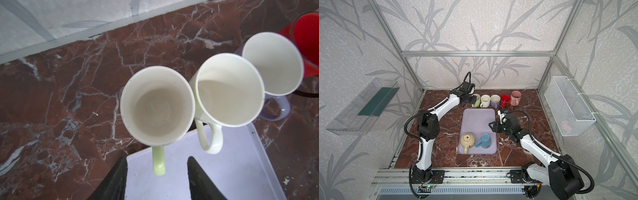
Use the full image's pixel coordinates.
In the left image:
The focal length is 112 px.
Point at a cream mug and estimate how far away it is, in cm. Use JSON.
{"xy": [229, 88], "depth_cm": 17.0}
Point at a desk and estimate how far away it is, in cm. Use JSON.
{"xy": [69, 87], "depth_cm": 22.7}
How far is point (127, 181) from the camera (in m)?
0.200
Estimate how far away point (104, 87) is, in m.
0.229
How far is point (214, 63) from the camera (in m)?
0.145
